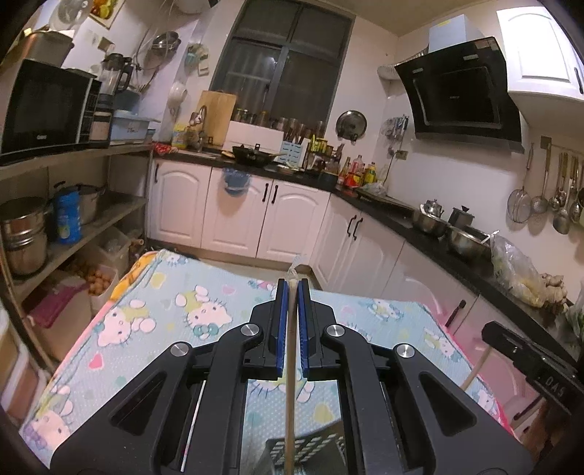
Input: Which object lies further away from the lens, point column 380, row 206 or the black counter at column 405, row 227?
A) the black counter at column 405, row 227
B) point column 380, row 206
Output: B)
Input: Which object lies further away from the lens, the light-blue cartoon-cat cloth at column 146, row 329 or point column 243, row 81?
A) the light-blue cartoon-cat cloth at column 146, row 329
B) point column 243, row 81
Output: B)
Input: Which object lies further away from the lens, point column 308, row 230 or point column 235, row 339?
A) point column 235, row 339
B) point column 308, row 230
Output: B)
